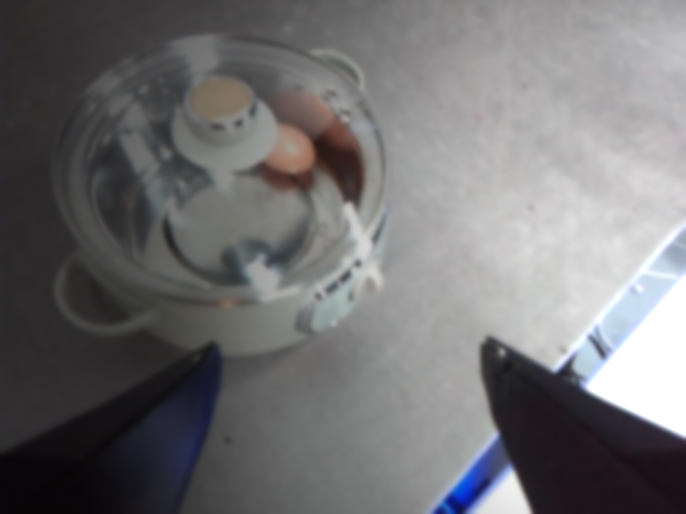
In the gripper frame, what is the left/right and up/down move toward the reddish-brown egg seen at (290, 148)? 55 millimetres to the left, 10 millimetres up
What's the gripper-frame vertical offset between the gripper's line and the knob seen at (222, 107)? 53 millimetres up
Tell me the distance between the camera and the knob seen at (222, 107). 311 millimetres
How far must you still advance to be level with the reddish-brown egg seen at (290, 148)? 339 millimetres
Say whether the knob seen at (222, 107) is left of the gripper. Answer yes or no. yes
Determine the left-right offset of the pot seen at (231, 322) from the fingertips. 83 millimetres to the left
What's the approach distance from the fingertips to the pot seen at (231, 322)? 184 millimetres
